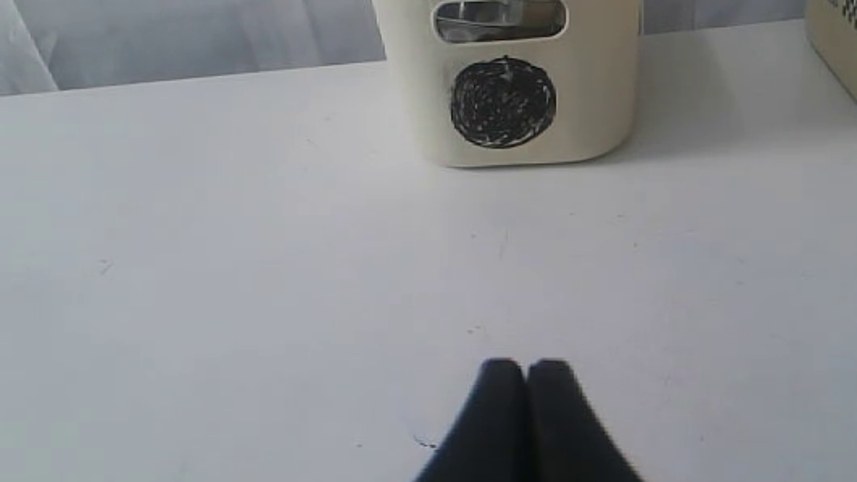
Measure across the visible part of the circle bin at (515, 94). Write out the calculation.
True size ≈ 15.6 cm
Edges: (379, 26), (639, 8)
Size in pixels = √((639 − 379)² + (26 − 8)²) = 261 px
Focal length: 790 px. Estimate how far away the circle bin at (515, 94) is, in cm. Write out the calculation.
Distance = focal length × true size / size in pixels = 790 × 15.6 / 261 = 47.2 cm
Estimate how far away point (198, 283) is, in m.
0.452
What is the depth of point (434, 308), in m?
0.412
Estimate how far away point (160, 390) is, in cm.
37.8
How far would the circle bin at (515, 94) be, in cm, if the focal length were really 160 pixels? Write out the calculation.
Distance = focal length × true size / size in pixels = 160 × 15.6 / 261 = 9.6 cm
